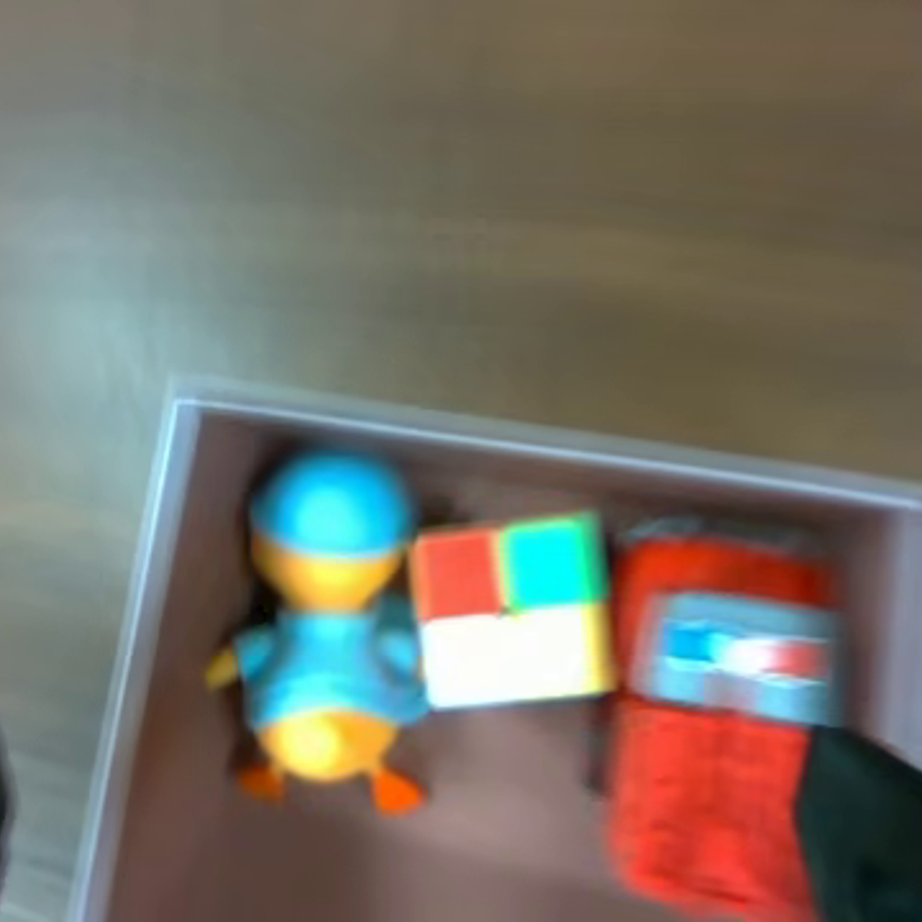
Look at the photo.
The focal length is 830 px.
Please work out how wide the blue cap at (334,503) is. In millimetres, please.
approximately 34 mm
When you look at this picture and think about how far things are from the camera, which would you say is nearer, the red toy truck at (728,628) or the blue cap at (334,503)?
the red toy truck
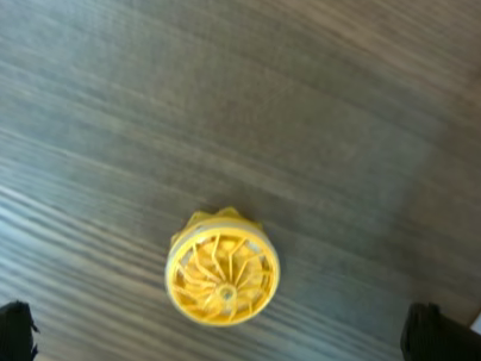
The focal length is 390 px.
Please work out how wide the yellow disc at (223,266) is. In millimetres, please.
approximately 52 mm
